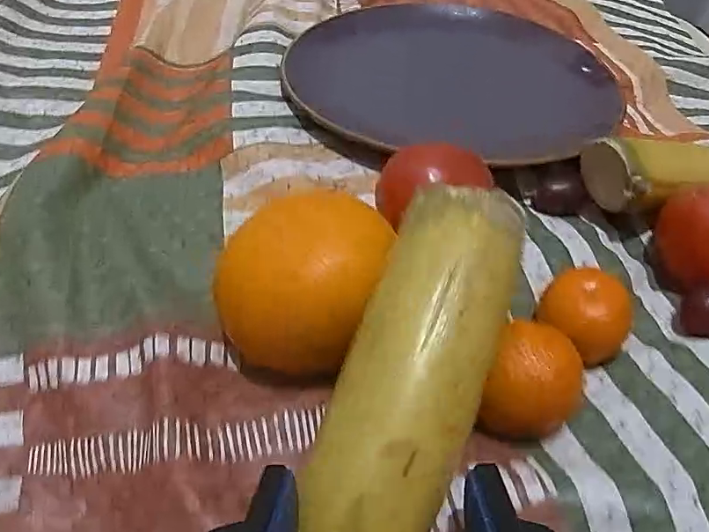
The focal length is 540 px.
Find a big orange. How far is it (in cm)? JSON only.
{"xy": [302, 282], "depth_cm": 15.1}
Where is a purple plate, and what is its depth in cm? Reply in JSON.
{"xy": [456, 79], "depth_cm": 28.2}
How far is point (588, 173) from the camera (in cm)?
22.3
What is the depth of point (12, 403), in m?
0.16
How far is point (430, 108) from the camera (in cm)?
26.1
